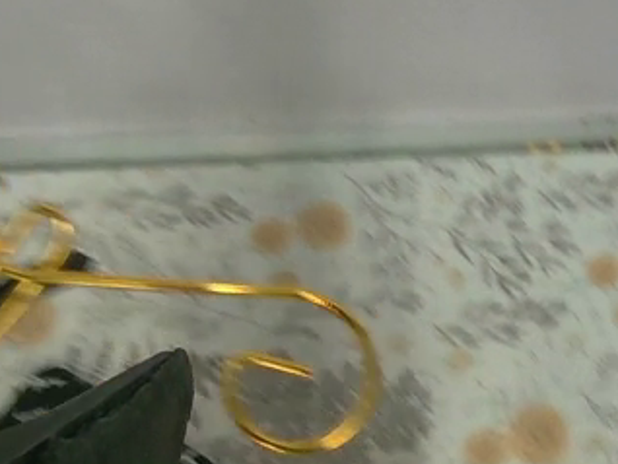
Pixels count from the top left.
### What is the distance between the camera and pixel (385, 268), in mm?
Maybe 568 mm.

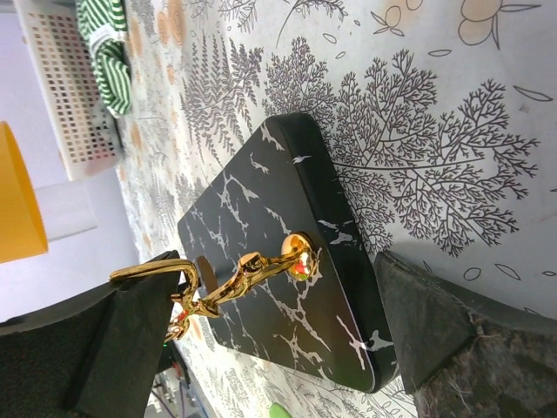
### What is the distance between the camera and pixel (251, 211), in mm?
Maybe 207 mm.

